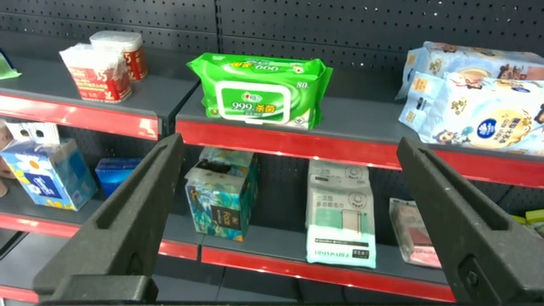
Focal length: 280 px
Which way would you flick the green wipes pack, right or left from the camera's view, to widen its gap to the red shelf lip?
right
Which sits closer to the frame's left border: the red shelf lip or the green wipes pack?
the red shelf lip
